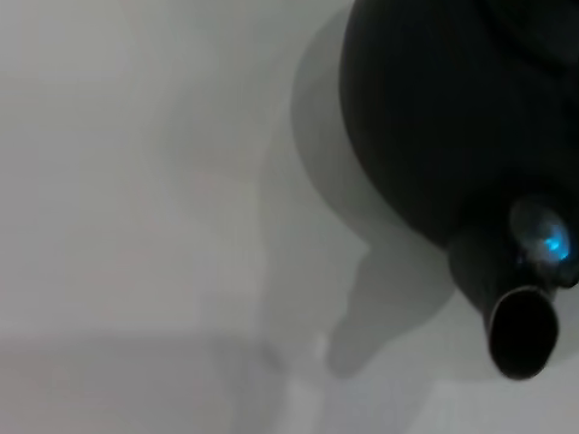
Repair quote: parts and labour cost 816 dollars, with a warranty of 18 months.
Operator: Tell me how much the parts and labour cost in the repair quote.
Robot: The parts and labour cost 816 dollars.
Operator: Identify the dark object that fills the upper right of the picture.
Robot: It looks like a black kettle or teapot with a spout.
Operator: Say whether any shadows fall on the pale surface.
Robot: Yes, there are shadows.
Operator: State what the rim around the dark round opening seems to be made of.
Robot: Apparently metal.
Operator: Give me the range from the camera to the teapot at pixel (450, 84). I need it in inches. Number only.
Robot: 7.6
